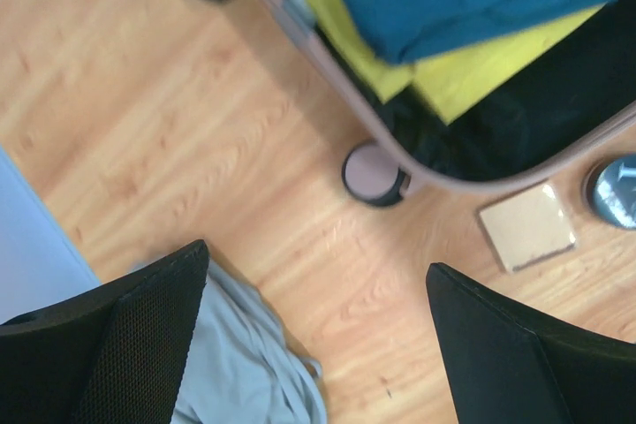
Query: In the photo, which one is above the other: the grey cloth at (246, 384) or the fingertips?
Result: the fingertips
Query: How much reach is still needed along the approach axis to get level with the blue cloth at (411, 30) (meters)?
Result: about 0.188 m
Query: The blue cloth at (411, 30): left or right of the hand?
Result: right
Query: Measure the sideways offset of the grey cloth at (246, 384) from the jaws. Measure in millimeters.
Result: 70 mm to the left
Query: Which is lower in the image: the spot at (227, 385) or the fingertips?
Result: the spot at (227, 385)
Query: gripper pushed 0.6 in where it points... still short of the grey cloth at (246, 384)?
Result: yes
